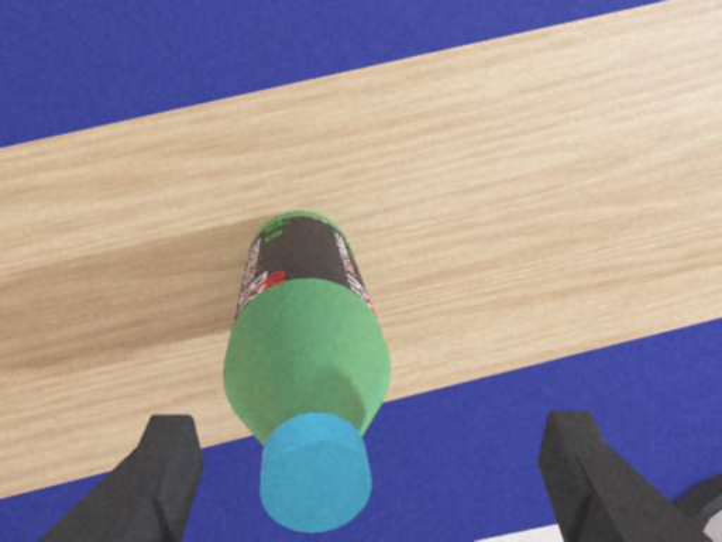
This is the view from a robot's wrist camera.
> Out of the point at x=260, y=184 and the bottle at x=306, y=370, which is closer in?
the bottle at x=306, y=370
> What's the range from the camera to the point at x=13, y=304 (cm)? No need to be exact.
33 cm
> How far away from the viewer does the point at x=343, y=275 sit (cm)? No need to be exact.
23 cm
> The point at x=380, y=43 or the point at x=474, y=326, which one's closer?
the point at x=380, y=43
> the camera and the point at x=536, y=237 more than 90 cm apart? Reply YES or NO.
NO
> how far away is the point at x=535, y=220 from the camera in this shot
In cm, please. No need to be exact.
35 cm
